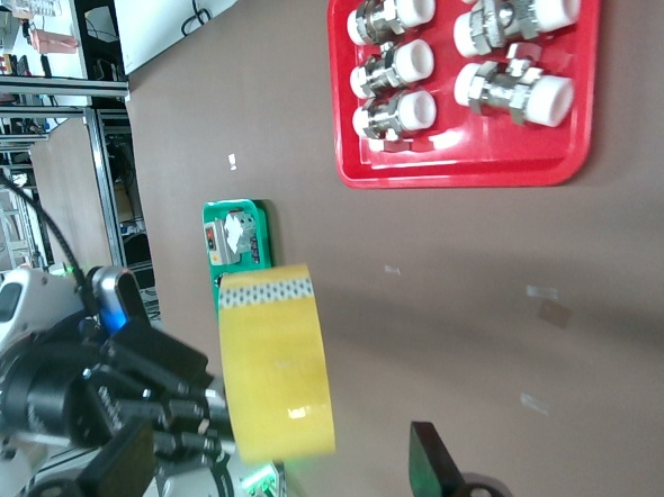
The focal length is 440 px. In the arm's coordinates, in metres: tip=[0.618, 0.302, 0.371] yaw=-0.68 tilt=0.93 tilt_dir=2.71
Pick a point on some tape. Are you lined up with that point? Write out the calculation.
Tape: pixel (278, 359)
Going straight down, the gripper lands at: (636, 256)
Gap right in the image ~ -0.047 m
Gap up in the image ~ -0.001 m
Image right, in the arm's axes = (cos(yaw), sin(yaw)) = (cos(-0.68), sin(-0.68)) = (0.778, -0.629)
Image up, in the arm's axes = (-sin(yaw), cos(yaw)) = (0.629, 0.778)
Move = gap right * image right + gap up * image up = -0.047 * (0.778, -0.629) + (-0.001) * (0.629, 0.778) = (-0.037, 0.029) m
Target = tip + move = (0.618, 0.302) + (-0.037, 0.029) = (0.581, 0.331) m
Length of the move = sqrt((-0.037)**2 + 0.029**2) = 0.047 m
Lined up (within 0.02 m)? 0.047 >= 0.02, so no
